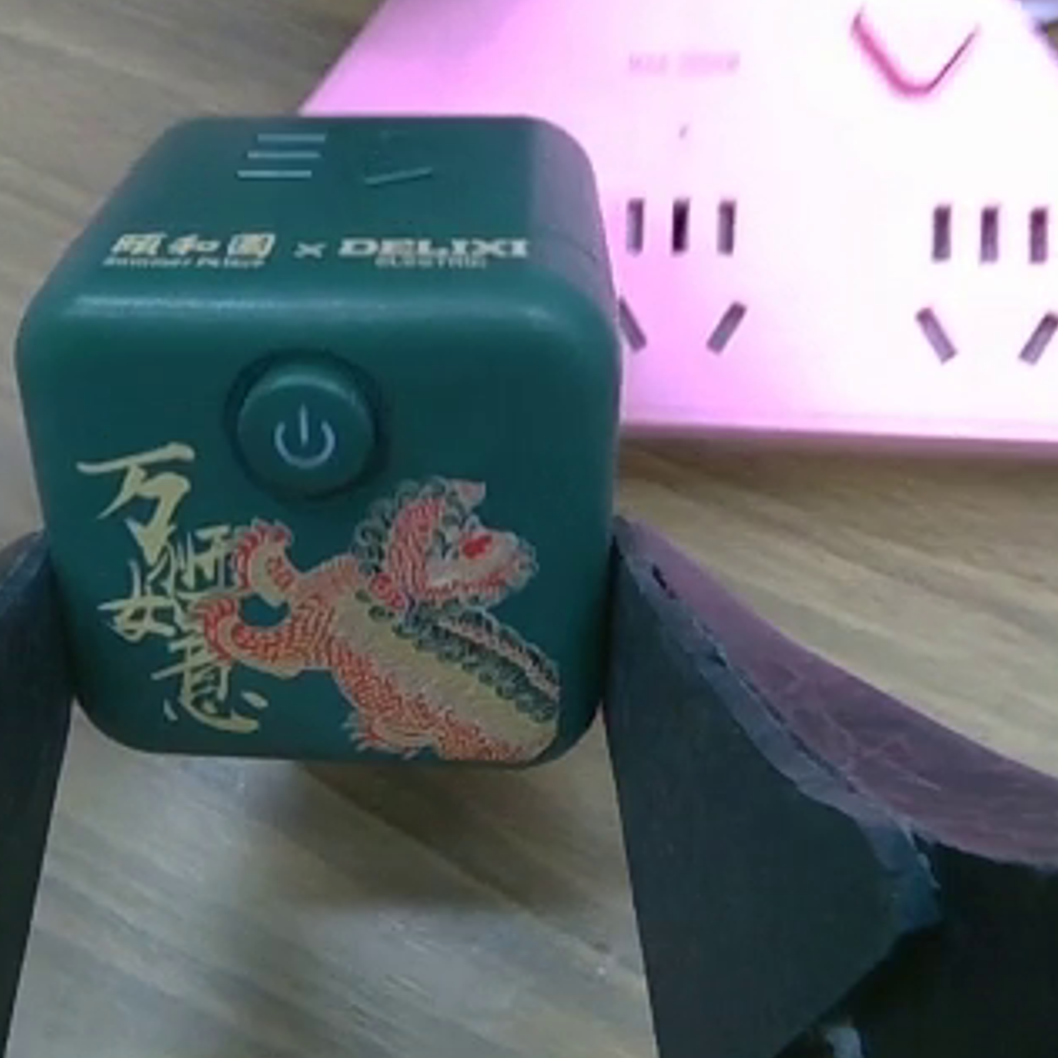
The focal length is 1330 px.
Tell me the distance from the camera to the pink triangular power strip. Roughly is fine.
The depth of the pink triangular power strip is 175 mm.
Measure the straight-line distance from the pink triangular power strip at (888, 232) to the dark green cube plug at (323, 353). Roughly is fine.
A string stretched from the pink triangular power strip at (888, 232) to the dark green cube plug at (323, 353) would measure 97 mm.
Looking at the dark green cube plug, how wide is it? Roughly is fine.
The breadth of the dark green cube plug is about 53 mm.
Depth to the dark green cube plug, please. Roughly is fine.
The camera sees the dark green cube plug at a depth of 113 mm.
